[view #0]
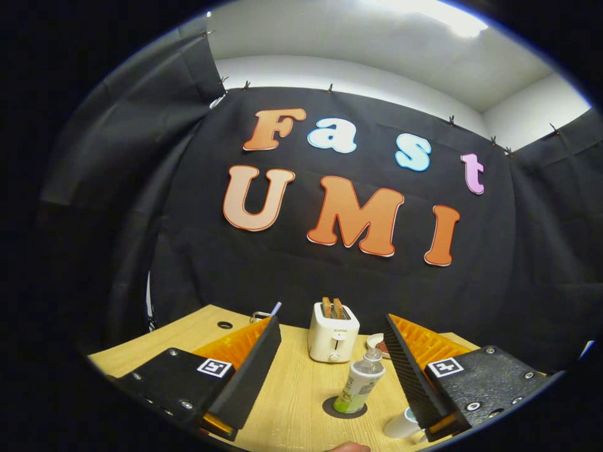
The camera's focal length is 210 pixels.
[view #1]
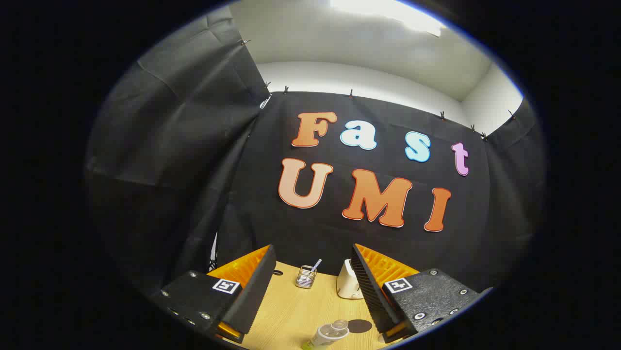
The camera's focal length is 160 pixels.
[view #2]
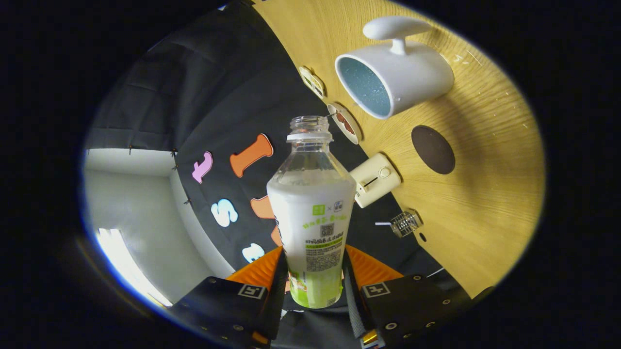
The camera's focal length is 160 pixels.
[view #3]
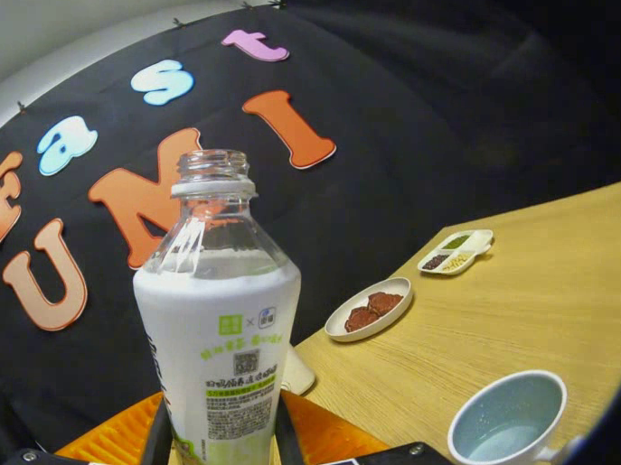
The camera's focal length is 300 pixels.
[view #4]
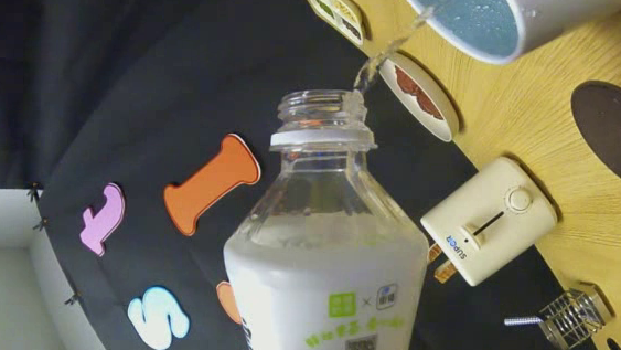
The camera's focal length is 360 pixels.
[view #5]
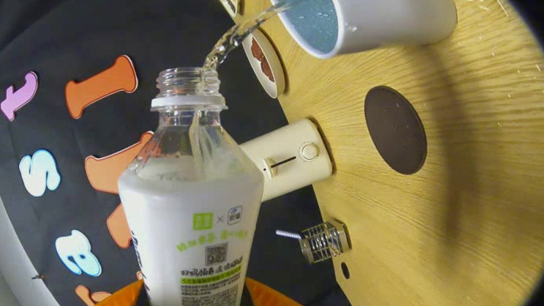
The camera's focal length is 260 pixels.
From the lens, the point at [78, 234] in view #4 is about 107.8cm away.
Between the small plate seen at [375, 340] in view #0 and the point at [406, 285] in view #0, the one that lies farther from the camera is the point at [406, 285] in view #0.
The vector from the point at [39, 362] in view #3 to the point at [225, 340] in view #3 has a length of 83.5cm.
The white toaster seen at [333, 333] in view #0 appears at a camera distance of 41.1cm.
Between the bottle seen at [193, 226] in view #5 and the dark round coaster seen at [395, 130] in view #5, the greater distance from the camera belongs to the dark round coaster.
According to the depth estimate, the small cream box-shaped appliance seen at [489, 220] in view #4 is 34.3cm from the camera.
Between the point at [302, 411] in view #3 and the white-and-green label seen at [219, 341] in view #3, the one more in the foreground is the white-and-green label seen at [219, 341] in view #3.
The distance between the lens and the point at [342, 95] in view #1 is 102.6cm.
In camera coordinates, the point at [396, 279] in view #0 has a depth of 69.1cm.
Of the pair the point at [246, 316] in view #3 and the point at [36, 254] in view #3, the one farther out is the point at [36, 254] in view #3.
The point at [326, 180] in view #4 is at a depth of 9.6cm.
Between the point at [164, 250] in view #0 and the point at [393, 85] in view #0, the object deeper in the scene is the point at [393, 85] in view #0.
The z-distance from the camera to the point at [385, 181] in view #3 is 78.6cm.
